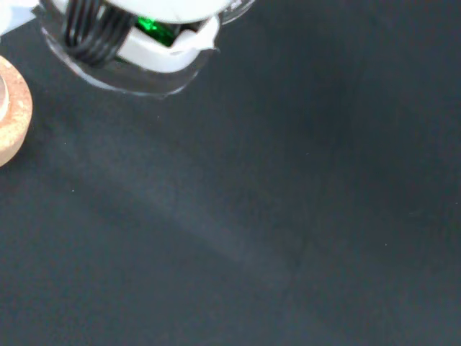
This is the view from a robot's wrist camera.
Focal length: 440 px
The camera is 30.1 cm above the tabletop.
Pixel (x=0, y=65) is 2.7 cm above the tabletop.
